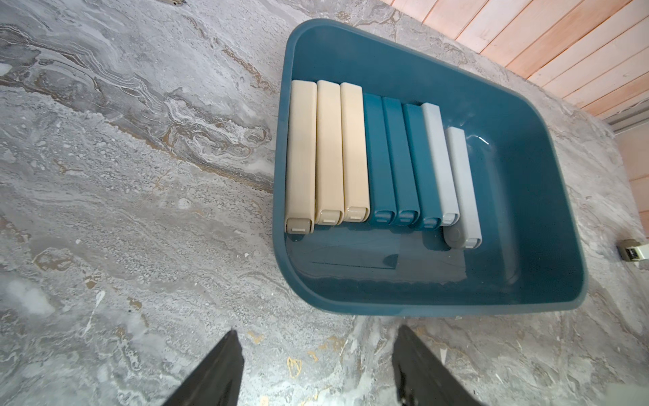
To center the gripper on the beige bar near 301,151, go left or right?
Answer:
left
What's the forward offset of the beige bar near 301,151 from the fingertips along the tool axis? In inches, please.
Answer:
5.7 inches
